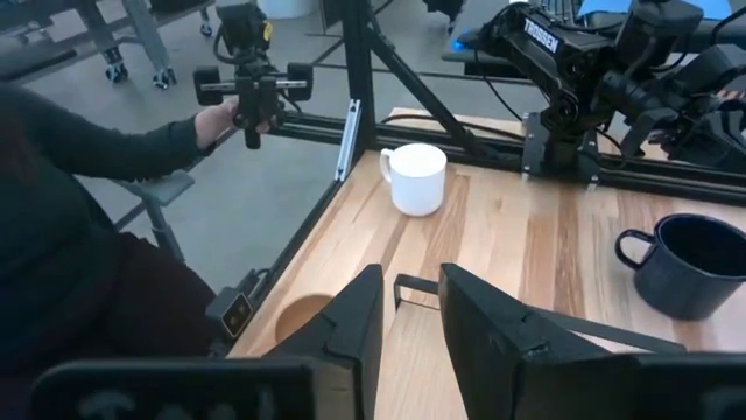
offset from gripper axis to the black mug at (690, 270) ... 33.1 cm to the right; 14.6 cm down
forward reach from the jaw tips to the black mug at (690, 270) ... 26.1 cm
